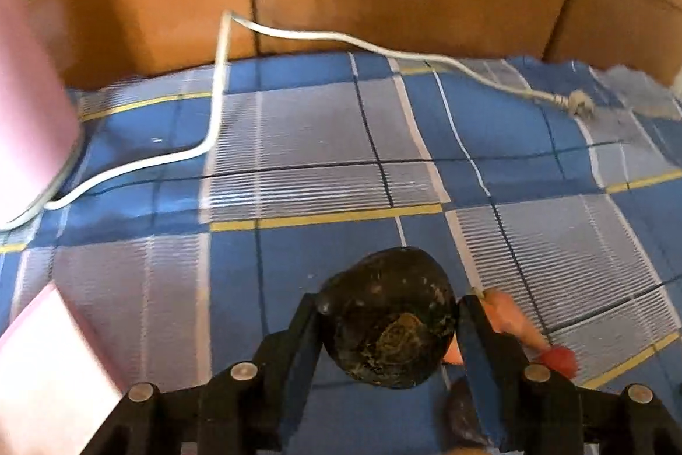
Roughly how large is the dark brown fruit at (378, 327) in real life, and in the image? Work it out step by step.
Physical span: about 4.4 cm
Endpoints: (331, 356), (450, 286)
Apparent span = sqrt((450 - 331)^2 + (356 - 286)^2) = 138 px
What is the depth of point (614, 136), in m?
0.316
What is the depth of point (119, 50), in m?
0.288
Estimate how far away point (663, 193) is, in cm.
30.0
